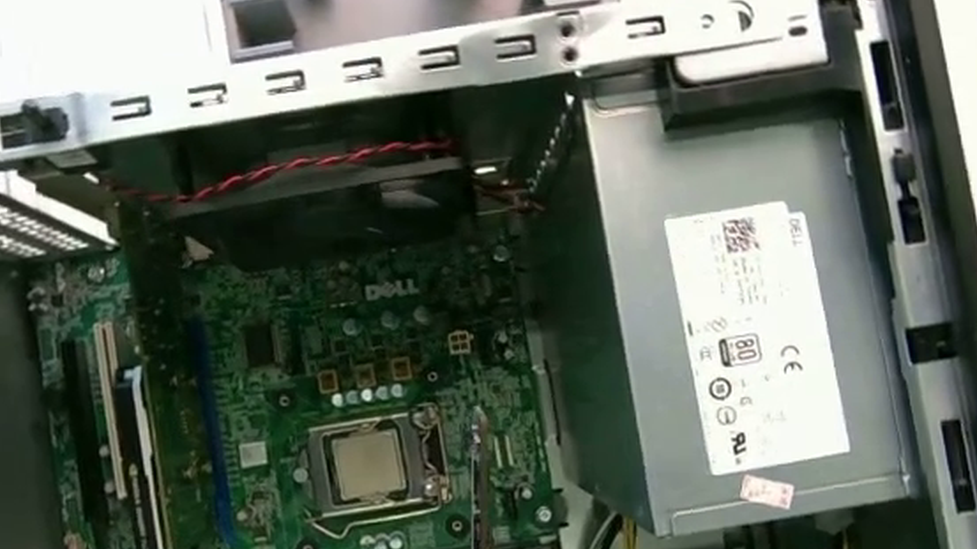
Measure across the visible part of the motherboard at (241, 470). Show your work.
Real span ≈ 24.1 cm
Endpoints: (61, 488), (543, 440)
Span in pixels = √((543 - 61)² + (488 - 440)²) = 484 px
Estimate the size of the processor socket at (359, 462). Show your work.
Real span ≈ 6.6 cm
Endpoints: (309, 469), (444, 452)
Span in pixels = √((444 - 309)² + (469 - 452)²) = 136 px
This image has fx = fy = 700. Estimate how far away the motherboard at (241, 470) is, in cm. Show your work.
Distance = focal length × real span / span in pixels = 700 × 24.1 / 484 = 34.9 cm
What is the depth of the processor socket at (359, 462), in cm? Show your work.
Distance = focal length × real span / span in pixels = 700 × 6.6 / 136 = 34.0 cm
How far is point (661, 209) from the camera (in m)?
0.21
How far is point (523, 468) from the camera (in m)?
0.35
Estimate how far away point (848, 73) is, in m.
0.20
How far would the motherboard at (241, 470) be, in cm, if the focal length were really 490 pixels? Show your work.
Distance = focal length × real span / span in pixels = 490 × 24.1 / 484 = 24.4 cm
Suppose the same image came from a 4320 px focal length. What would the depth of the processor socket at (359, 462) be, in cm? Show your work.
Distance = focal length × real span / span in pixels = 4320 × 6.6 / 136 = 209.6 cm
